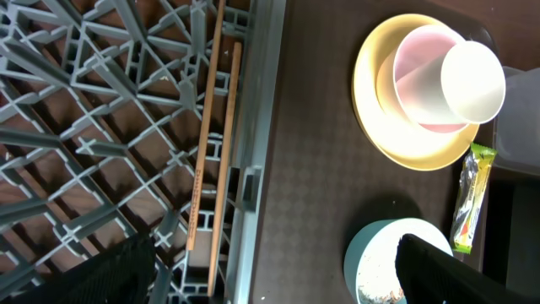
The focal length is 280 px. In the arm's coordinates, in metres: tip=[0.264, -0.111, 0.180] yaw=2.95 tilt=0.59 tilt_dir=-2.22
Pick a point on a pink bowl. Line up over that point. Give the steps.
Pink bowl: at (413, 77)
Going straight down, the gripper lands at: (220, 199)
Gap right in the picture ≈ 0.191 m
Gap up in the picture ≈ 0.125 m
Picture right, in the arm's axes = (cos(yaw), sin(yaw)) = (cos(2.95), sin(2.95)) = (-0.982, 0.190)
Picture up, in the arm's axes = (-sin(yaw), cos(yaw)) = (-0.190, -0.982)
Move = gap right * picture right + gap up * picture up = 0.191 * (-0.982, 0.190) + 0.125 * (-0.190, -0.982) = (-0.211, -0.086) m
New position = tip + move = (0.264, -0.111) + (-0.211, -0.086) = (0.053, -0.197) m
Length of the move = sqrt((-0.211)^2 + (-0.086)^2) = 0.228 m
Lined up before the move (within 0.02 m)? 0.228 >= 0.02, so no
